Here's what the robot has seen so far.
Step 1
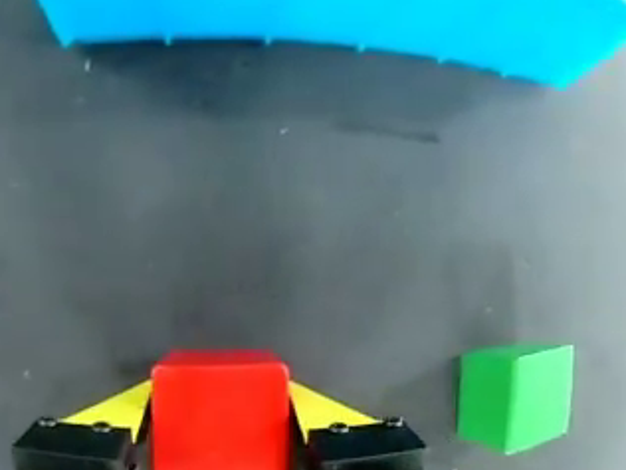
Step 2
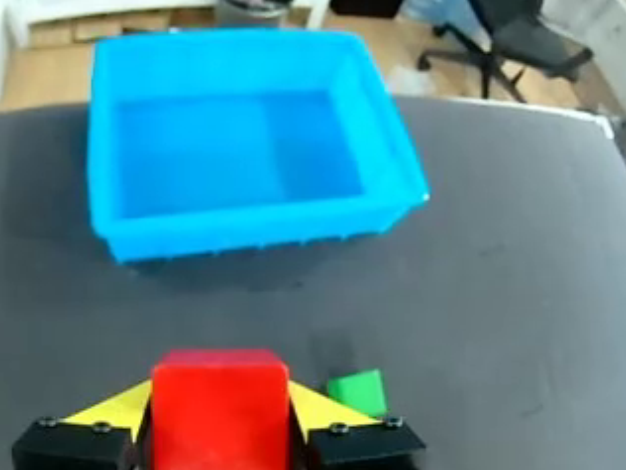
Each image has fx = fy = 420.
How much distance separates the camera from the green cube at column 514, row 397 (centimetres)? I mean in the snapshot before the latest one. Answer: 10.8
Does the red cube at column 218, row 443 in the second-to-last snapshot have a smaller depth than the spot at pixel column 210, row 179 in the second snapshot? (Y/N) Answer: Y.
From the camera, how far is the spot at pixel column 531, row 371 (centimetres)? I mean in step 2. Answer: 35.6
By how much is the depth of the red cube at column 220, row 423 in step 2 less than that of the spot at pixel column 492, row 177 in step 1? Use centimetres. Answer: 6.2
